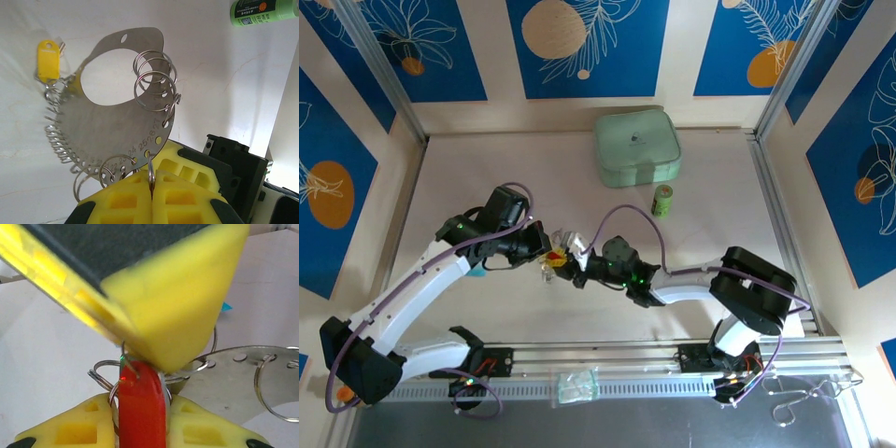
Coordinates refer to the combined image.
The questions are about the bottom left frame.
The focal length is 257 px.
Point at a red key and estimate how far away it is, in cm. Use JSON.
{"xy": [142, 430], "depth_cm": 6.5}
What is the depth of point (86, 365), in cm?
32.2
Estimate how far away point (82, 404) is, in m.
0.083
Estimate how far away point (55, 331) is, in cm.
37.8
